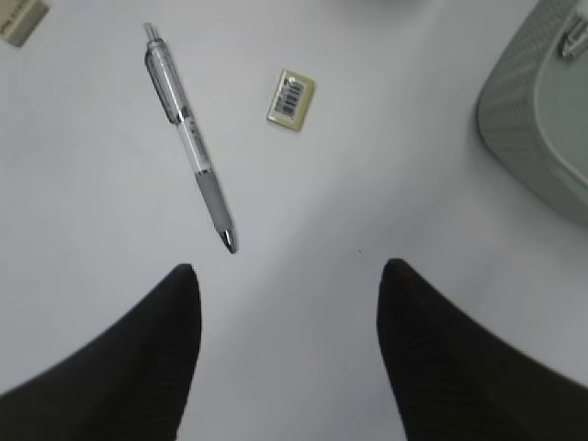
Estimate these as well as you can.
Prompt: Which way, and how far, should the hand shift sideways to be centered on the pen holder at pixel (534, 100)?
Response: Right: 0.115 meters

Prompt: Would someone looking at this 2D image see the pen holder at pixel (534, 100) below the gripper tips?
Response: No

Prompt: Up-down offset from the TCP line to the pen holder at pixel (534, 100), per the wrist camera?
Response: Up: 0.029 meters

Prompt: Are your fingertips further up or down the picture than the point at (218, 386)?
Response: Up

